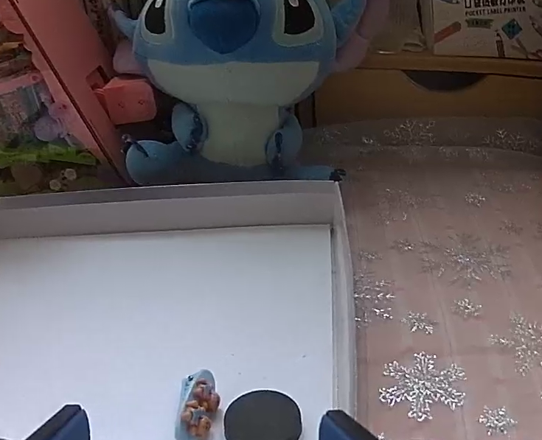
Is the blue hair clip at pixel (199,408) less than 30 cm from the camera? Answer: Yes
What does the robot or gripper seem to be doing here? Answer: It seems to be reaching for small items in a shallow tray.
Camera distance of the surface at (487,276) (cm)? Answer: 31.8 cm
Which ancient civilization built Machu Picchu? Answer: the Inca
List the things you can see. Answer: plush toy, white tray, black disc, small blue item with brown decorations, snowflake cloth, drawer, label printer box, pink case
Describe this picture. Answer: A gripper's view of a shallow white tray holding a small blue item with brown decorations and a black disc, with a blue plush toy sitting behind it on a snowflake-patterned cloth.
